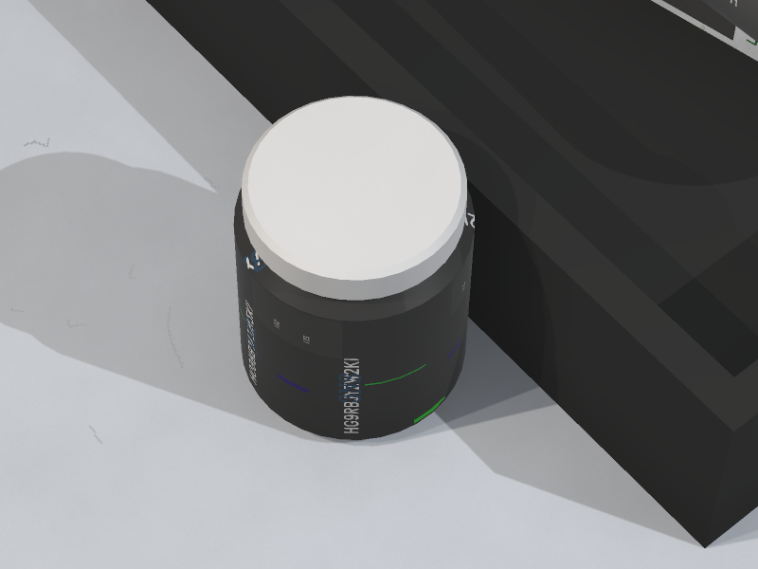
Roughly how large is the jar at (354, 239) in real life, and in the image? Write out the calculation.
True size ≈ 11.5 cm
Edge pixels: (354, 96), (354, 439)
Size in the image = 439 - 96 = 343 px
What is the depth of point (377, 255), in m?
0.788
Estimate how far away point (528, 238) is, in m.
0.822
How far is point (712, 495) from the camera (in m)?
0.819
